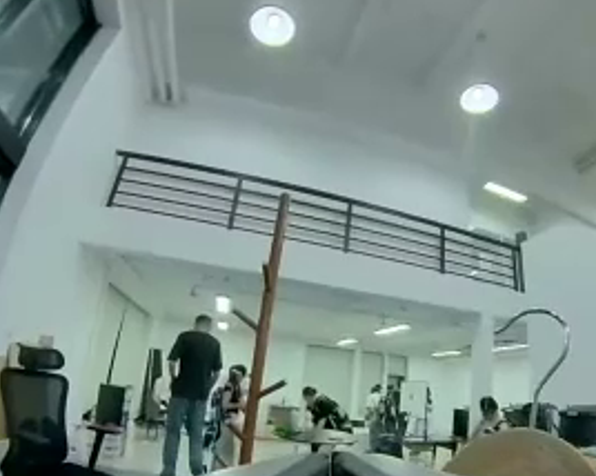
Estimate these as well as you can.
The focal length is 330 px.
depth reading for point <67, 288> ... 11.9 feet
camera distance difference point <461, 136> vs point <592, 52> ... 6.0 feet
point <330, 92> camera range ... 17.1 feet
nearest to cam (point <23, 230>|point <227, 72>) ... Point <23, 230>
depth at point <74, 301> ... 12.6 feet
